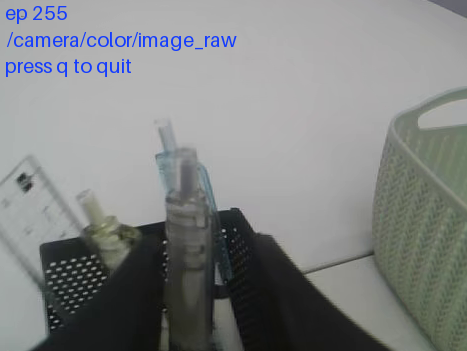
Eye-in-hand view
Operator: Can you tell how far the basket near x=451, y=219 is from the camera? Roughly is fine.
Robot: 23 cm
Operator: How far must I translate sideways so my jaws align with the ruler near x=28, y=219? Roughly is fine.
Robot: Left 5 cm
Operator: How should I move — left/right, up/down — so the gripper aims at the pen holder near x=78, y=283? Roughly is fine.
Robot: Left 4 cm and down 2 cm
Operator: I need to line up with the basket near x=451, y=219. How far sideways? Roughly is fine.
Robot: Right 11 cm
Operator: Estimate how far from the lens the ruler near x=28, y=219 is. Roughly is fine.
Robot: 13 cm
